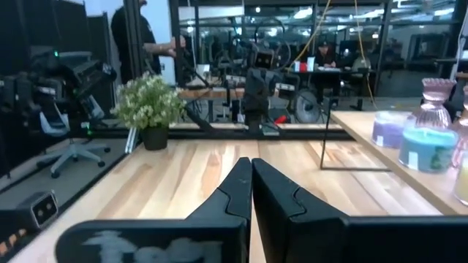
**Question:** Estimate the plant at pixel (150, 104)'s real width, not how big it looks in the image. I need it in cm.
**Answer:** approx. 15.4cm

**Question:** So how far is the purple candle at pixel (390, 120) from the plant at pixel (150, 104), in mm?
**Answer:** approx. 525mm

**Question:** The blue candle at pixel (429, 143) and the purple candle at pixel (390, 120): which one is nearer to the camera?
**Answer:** the blue candle

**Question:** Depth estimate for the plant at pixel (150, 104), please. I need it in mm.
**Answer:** approx. 619mm

